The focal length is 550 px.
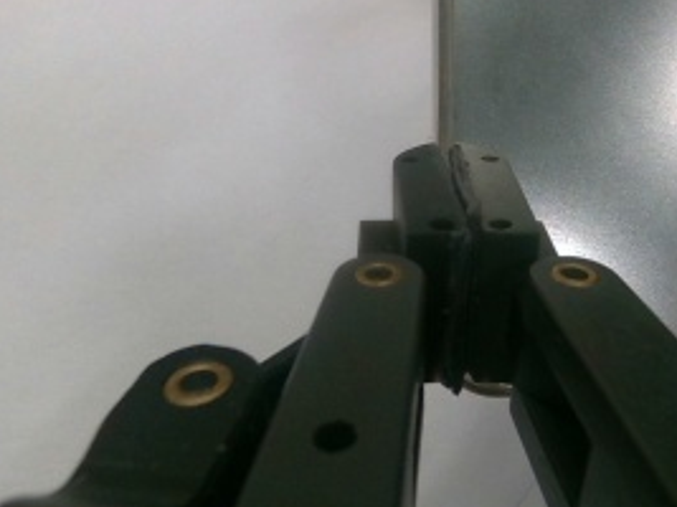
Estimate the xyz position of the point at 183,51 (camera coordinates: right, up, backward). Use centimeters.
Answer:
(-7.8, 10.4, -29.3)

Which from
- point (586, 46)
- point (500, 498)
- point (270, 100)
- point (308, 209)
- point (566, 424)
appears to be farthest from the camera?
point (270, 100)

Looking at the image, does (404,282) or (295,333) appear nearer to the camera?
(404,282)

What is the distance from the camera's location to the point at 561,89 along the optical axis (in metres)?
0.122

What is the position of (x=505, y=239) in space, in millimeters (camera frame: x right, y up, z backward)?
(25, 2, -79)

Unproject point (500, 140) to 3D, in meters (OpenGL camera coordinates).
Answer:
(0.037, 0.025, -0.120)

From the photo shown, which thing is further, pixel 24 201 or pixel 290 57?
pixel 290 57

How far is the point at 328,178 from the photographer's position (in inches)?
9.71

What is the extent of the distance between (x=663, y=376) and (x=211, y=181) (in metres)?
0.215

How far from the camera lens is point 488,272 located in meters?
0.080

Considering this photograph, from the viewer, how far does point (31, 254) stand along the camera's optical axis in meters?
0.226

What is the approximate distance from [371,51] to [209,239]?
140 mm

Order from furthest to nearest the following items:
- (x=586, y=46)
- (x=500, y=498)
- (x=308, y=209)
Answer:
(x=308, y=209) > (x=500, y=498) > (x=586, y=46)

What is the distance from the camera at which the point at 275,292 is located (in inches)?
8.51

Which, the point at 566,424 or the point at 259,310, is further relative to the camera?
the point at 259,310

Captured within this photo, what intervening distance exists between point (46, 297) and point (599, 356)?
20.7 centimetres

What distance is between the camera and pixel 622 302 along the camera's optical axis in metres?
0.067

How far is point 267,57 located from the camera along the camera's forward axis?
291 millimetres

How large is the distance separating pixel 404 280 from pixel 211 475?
3.5cm

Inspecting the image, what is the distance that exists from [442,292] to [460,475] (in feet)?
0.388

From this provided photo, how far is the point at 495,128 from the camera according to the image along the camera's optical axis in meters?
0.121

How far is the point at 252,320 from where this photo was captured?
0.210 m
